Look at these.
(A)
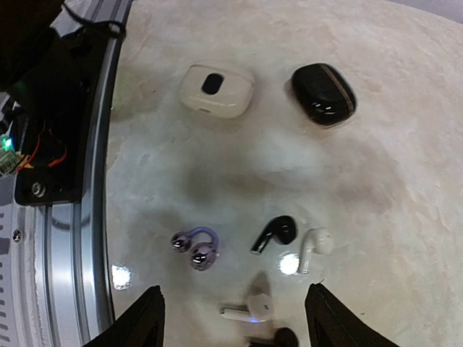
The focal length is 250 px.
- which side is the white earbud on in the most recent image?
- Right
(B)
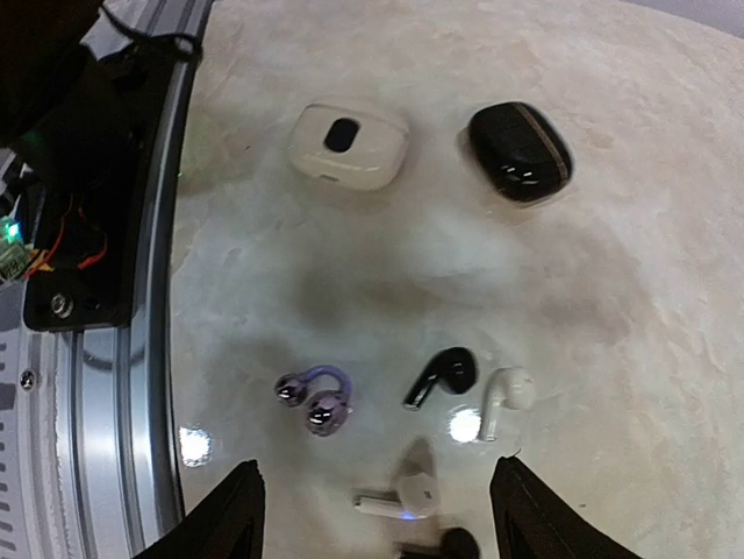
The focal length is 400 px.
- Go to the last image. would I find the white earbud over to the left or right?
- Right
